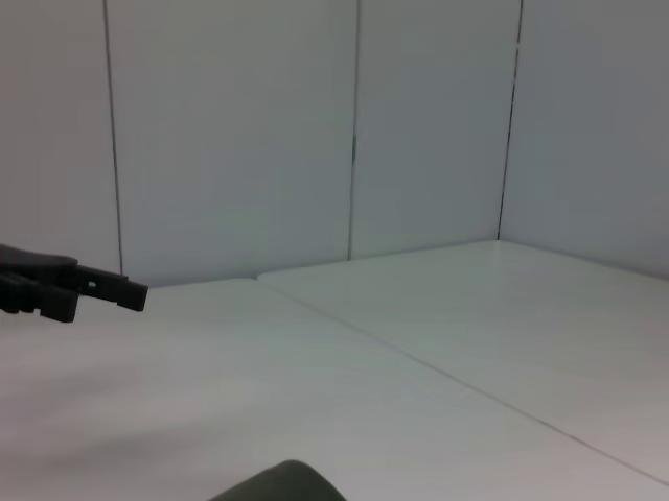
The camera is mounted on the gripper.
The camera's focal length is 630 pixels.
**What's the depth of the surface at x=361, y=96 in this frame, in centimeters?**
around 103.2 cm

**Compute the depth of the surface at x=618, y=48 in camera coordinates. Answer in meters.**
around 1.044 m

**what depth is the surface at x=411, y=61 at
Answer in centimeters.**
around 106.7 cm

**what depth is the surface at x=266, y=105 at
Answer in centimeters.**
around 94.6 cm

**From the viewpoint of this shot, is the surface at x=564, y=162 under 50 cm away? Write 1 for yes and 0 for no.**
0

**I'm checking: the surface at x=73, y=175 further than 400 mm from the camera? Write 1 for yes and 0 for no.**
1

